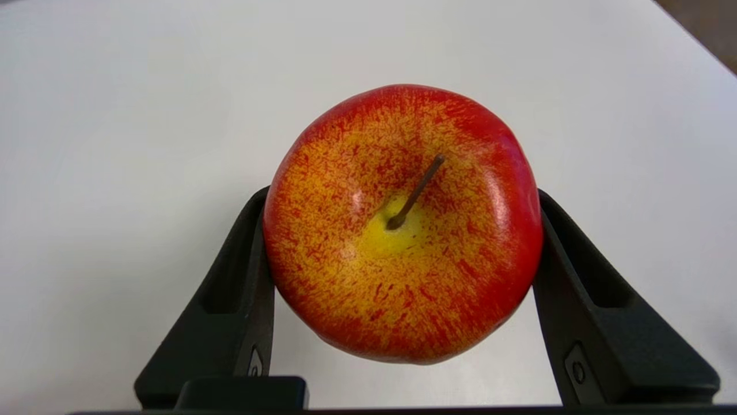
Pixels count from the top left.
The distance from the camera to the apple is 8.3 cm.
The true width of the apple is 6.7 cm.
